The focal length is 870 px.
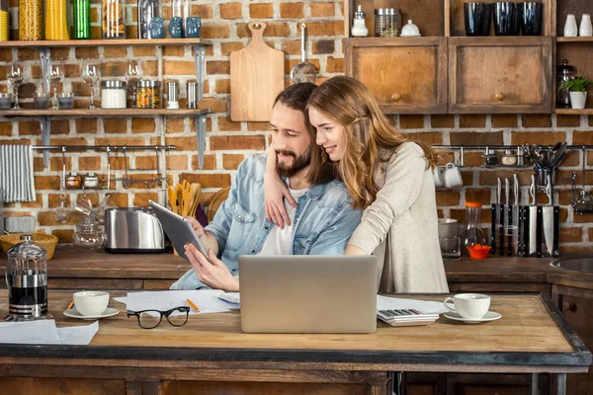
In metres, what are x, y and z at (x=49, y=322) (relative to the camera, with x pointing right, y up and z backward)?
(-0.63, -0.32, -2.22)

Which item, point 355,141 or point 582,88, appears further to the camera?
point 582,88

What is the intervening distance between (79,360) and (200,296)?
59 centimetres

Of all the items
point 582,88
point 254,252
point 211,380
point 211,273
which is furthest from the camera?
point 582,88

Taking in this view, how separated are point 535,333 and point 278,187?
109cm

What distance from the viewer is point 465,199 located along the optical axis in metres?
4.22

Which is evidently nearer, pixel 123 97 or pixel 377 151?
pixel 377 151

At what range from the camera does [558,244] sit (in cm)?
415

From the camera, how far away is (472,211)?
4105mm

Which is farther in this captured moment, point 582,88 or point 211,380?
point 582,88

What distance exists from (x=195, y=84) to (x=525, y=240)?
1.71m

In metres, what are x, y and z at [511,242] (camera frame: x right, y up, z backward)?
(0.99, -0.21, -4.01)

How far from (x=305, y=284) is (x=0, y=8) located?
276 centimetres

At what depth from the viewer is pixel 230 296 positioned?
2535 millimetres

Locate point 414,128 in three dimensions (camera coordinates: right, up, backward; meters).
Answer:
(0.57, 0.33, -4.19)

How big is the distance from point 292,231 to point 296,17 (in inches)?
61.9

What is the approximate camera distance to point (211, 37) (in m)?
4.22

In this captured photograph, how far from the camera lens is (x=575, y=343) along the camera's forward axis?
206 cm

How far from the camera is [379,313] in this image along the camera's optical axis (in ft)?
7.53

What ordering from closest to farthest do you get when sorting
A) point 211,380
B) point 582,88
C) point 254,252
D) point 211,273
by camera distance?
point 211,380 → point 211,273 → point 254,252 → point 582,88

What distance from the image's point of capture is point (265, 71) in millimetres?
4168

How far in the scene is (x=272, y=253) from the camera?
2.96 meters

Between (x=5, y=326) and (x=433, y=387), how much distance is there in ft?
6.77
